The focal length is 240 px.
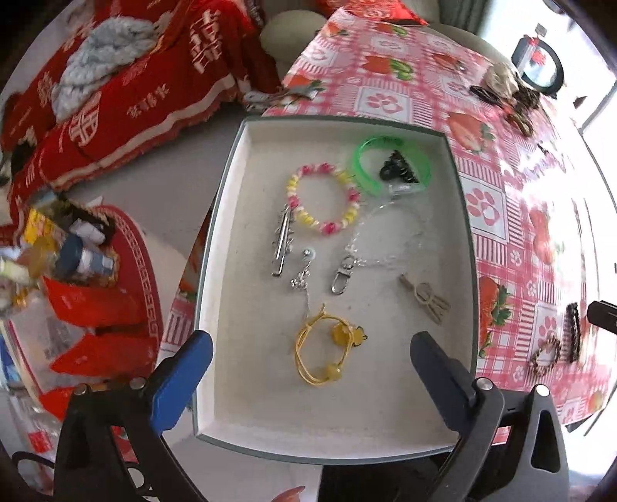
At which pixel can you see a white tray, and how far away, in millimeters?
(231, 239), 203 millimeters

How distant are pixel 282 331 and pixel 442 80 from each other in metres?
0.446

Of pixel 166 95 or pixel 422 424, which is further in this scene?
pixel 166 95

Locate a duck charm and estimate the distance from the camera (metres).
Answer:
[328,353], 0.173 metres

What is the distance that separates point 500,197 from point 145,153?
1.401 meters

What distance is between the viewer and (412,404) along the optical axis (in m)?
0.159

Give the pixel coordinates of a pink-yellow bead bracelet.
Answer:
(324,199)

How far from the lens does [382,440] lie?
0.150 m

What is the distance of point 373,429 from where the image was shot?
0.155 meters

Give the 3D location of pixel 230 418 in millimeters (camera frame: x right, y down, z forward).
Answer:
(-68, 130, 163)

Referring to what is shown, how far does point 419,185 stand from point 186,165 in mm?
1012

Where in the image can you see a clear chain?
[385, 239]

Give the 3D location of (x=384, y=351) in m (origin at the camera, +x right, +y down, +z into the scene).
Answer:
(0.057, 0.069, 0.172)

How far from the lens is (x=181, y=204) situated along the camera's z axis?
0.844 metres

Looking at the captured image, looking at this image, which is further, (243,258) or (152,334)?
(152,334)

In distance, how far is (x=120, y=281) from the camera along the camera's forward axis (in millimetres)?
414

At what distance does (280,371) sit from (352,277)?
9.4 centimetres

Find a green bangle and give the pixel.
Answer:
(360, 168)

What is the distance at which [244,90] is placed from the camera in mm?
725

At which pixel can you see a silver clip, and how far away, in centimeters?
[281, 241], 19.0 centimeters

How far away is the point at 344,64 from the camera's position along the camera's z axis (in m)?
0.279

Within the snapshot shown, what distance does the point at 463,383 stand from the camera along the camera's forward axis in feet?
0.207

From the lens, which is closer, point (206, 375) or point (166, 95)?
point (206, 375)
